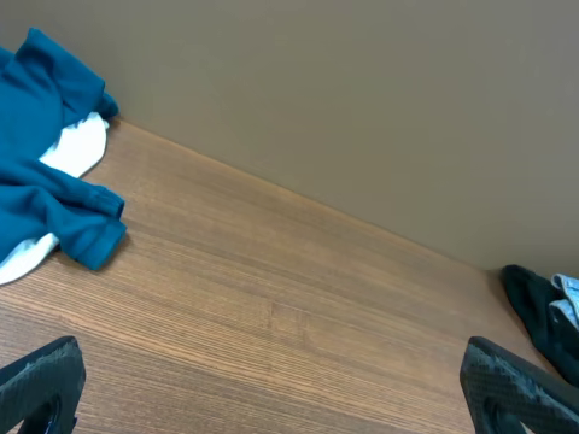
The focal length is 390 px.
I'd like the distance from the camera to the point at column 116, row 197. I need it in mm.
336
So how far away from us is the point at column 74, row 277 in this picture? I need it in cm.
30.2
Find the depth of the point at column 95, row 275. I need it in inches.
12.4
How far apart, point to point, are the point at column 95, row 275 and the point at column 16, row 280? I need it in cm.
5.6
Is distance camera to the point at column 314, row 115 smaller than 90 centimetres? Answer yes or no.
Yes
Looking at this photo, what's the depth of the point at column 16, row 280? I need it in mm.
276
